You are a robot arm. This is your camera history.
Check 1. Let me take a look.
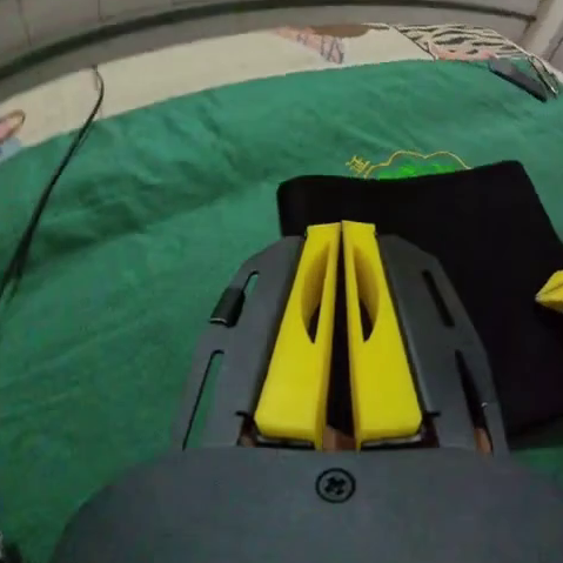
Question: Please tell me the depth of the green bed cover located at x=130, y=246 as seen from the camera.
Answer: About 401 mm

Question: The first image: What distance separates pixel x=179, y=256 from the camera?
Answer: About 402 mm

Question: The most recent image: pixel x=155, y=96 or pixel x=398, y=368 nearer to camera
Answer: Pixel x=398, y=368

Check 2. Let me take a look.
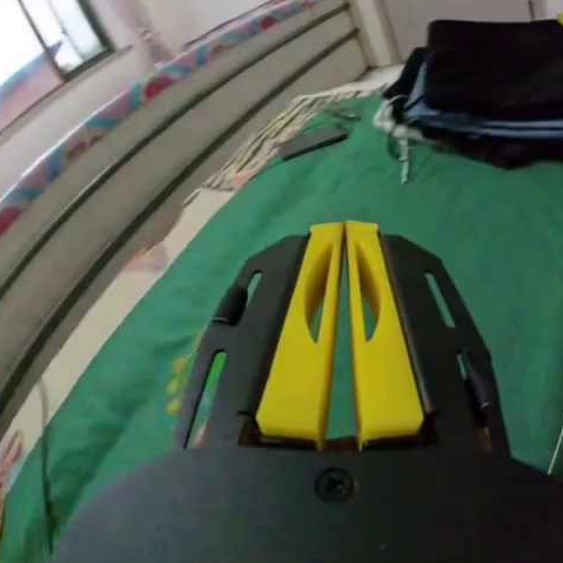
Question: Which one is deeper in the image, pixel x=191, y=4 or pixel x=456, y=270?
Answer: Pixel x=191, y=4

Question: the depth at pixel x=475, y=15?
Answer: About 1616 mm

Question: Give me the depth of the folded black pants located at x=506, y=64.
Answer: About 491 mm

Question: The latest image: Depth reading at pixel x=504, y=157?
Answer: About 516 mm

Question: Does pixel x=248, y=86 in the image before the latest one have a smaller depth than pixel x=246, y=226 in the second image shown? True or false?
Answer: True

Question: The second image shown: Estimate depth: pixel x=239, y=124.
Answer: About 1715 mm

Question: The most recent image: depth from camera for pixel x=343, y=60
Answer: About 2238 mm

